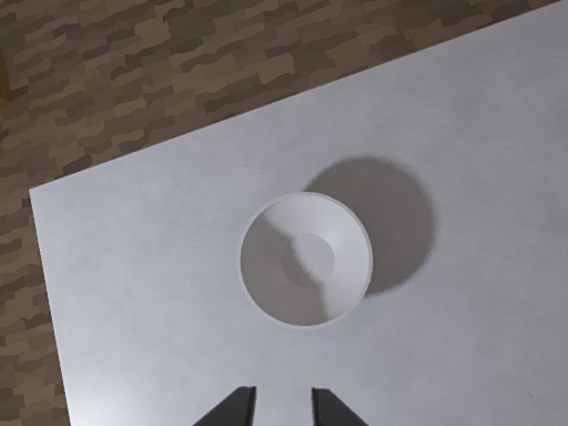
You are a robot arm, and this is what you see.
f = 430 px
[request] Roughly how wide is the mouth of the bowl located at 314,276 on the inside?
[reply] 5 inches
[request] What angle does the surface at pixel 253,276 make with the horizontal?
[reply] 52 degrees
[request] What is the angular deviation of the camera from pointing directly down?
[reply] 13 degrees
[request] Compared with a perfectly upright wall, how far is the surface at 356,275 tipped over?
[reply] 42 degrees
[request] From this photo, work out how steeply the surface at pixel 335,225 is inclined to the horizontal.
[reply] 41 degrees
